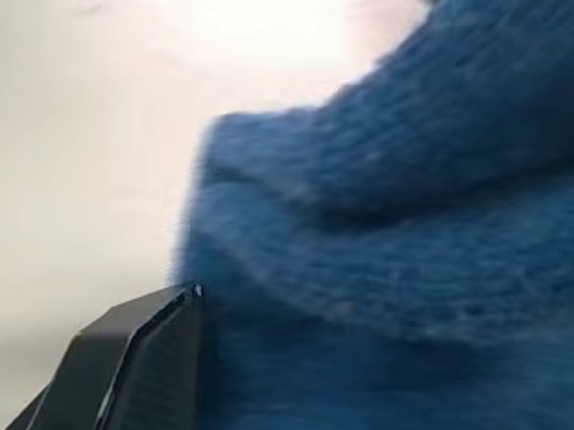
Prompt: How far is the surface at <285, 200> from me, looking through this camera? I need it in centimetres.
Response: 7.8 cm

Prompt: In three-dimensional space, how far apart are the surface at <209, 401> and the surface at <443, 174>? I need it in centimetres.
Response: 4.9 cm

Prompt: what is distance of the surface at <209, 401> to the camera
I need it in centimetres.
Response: 9.6 cm

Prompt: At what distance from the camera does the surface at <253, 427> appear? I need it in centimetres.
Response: 9.5 cm

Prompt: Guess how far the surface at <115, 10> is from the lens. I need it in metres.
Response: 0.159 m

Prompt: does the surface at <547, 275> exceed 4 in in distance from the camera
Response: No

